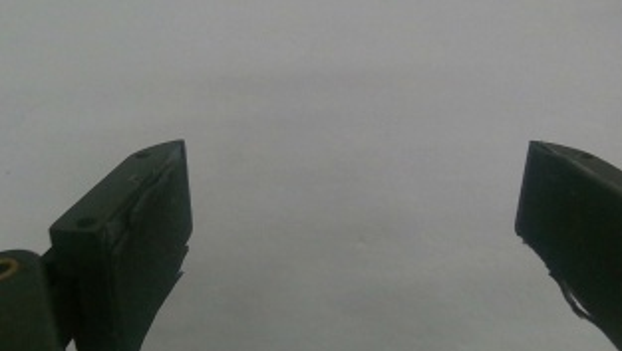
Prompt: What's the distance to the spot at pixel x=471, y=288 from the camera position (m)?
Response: 0.129 metres.

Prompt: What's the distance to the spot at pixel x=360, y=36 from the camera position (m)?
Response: 0.180 metres.

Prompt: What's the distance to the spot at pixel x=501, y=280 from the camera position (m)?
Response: 0.131 metres.

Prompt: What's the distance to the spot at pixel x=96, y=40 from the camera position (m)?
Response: 0.168 metres.

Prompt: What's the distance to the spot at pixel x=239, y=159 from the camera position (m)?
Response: 0.145 metres.

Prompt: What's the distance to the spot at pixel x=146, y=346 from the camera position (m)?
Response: 0.115 metres.

